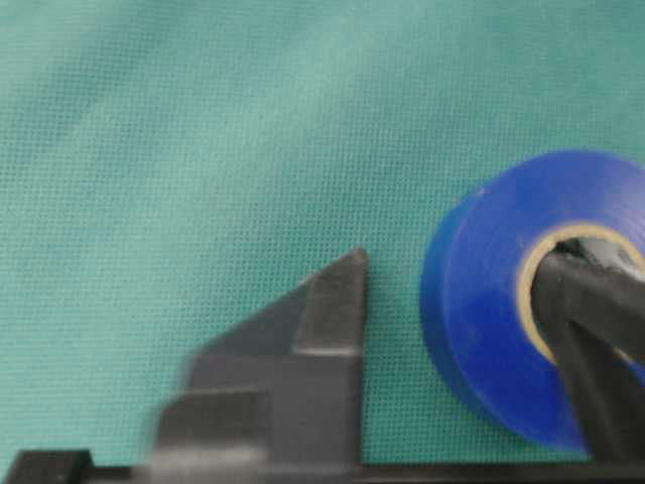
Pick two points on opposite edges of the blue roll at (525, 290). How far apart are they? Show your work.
Physical span ≈ 6.7 cm
Edge pixels: (484, 414), (572, 151)
Span in pixels = √((572 - 484)² + (414 - 151)²) = 277 px
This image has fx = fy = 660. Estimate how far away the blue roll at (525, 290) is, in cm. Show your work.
Distance from the camera = focal length · physical span / span in pixels = 660 · 6.7 / 277 = 16.0 cm
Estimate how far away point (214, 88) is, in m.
0.17
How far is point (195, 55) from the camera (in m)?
0.17
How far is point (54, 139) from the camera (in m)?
0.16
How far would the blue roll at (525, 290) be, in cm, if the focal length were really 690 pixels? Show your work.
Distance from the camera = focal length · physical span / span in pixels = 690 · 6.7 / 277 = 16.7 cm
